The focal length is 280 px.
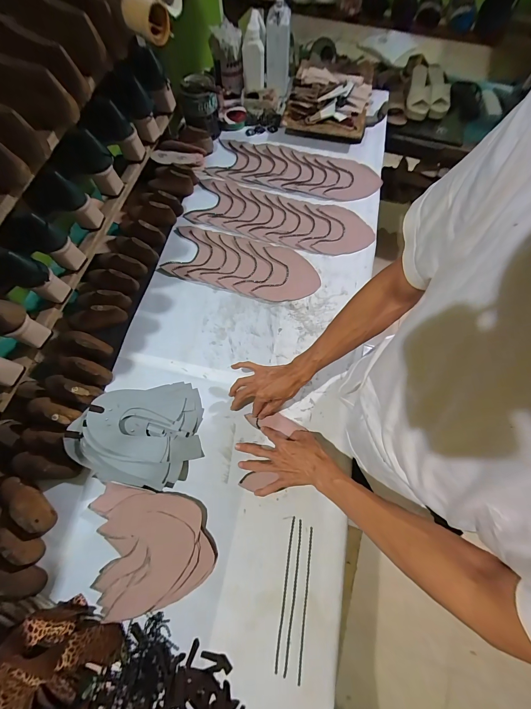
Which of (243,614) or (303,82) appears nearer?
(243,614)

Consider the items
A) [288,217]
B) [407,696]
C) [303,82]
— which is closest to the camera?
[288,217]

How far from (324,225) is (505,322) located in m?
0.695

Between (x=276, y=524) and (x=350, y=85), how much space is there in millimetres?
1275

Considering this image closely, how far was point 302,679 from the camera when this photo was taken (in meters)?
0.474

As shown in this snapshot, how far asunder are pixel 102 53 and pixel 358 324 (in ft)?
2.374

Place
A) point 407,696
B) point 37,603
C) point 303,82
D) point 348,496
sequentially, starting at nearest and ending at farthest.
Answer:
point 348,496
point 37,603
point 303,82
point 407,696

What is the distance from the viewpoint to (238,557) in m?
0.537

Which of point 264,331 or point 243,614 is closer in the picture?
point 243,614

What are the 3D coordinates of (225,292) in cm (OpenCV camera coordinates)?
(-10.6, -16.1, 72.8)

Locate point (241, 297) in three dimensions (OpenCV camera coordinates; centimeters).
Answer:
(-6.4, -14.7, 72.4)

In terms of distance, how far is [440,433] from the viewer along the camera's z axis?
280 mm

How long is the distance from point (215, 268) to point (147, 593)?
710mm

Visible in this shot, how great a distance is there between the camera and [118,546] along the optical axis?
0.526 m

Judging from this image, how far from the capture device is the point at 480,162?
240 mm

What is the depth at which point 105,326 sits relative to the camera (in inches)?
26.91

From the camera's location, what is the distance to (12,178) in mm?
436

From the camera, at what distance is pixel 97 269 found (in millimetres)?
716

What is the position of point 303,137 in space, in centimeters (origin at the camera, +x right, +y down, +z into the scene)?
(12.0, -68.4, 87.8)

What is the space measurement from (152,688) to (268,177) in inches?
46.74

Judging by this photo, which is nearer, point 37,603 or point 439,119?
point 37,603

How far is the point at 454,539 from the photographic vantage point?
1.029 ft

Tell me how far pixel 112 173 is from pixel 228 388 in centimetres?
57.1
